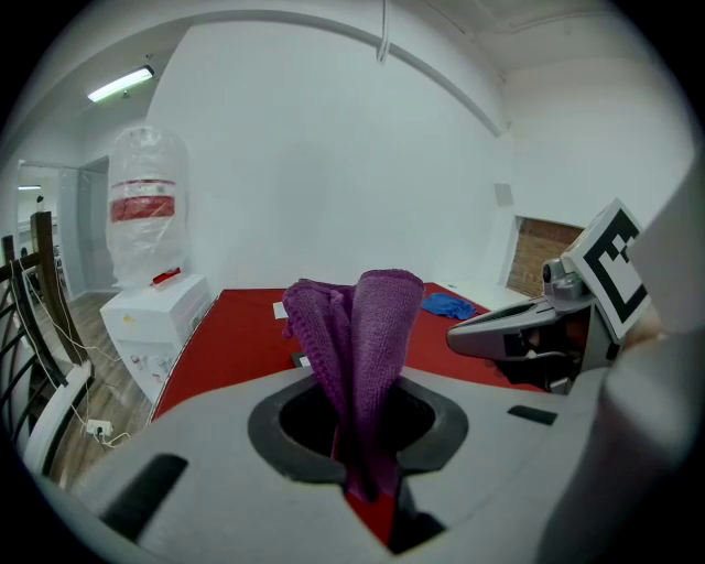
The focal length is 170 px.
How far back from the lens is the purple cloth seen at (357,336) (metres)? Its depth is about 0.080 m.
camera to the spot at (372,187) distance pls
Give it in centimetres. About 71.8 cm.
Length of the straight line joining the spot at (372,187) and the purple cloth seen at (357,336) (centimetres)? Approximately 79.5 cm.
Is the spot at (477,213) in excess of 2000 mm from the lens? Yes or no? No
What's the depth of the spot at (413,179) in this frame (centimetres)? Maybe 78.2 cm.
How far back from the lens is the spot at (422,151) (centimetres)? Estimated at 74.6 cm.
